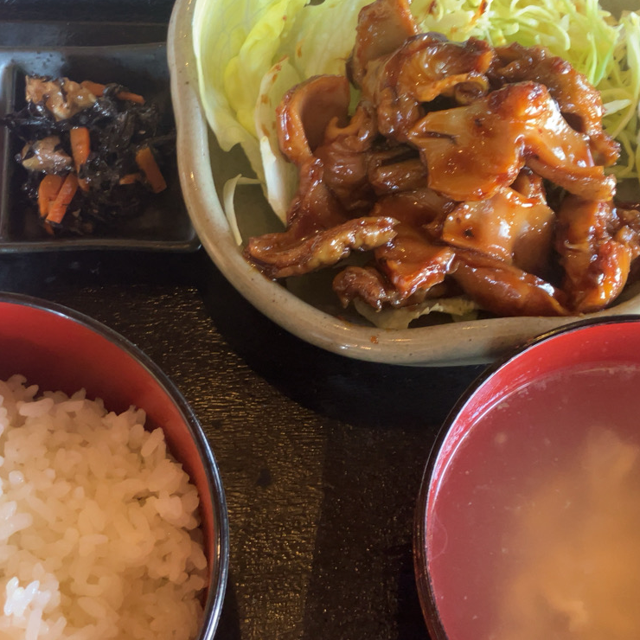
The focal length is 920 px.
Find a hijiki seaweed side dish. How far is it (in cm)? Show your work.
Position in the image: (89, 153)
Opposite edges: (27, 100), (149, 202)
Size in pixels = sqrt((149 - 27)^2 + (202 - 100)^2) = 159 px
True size ≈ 4.6 cm
Distance from the camera = focal length * true size / size in pixels = 920 * 4.6 / 159 = 26.6 cm
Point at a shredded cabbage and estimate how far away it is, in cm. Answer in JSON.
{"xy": [447, 1], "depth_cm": 26.9}
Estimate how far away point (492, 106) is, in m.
0.222
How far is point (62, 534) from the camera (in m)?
0.211
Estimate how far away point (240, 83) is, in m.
0.267
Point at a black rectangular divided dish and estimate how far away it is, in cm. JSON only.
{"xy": [1, 175], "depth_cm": 27.4}
